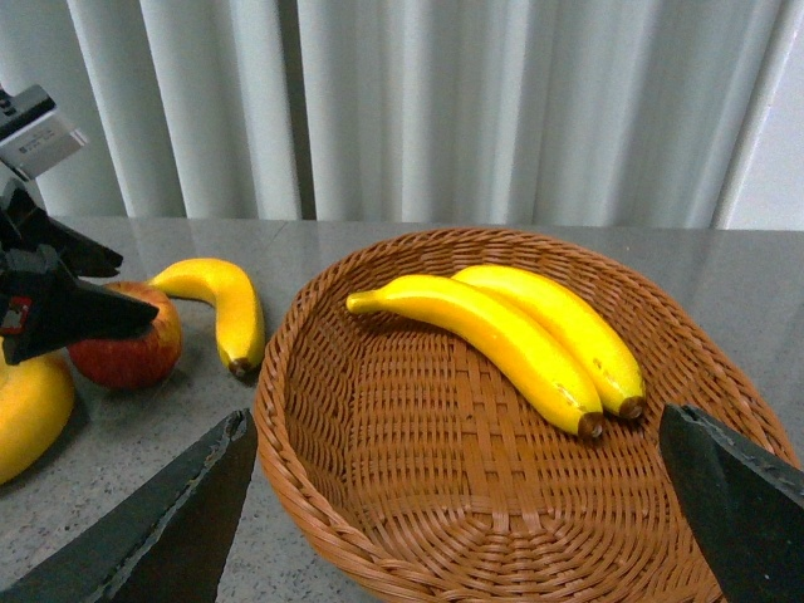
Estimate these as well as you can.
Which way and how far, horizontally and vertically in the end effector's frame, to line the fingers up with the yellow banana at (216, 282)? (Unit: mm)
Go 167 mm to the left and 124 mm down.

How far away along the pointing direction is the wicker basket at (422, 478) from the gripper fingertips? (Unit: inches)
Around 4.4 in forward.

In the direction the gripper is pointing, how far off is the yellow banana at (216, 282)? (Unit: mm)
301 mm.

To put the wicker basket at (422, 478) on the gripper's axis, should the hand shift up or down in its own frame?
It's down.

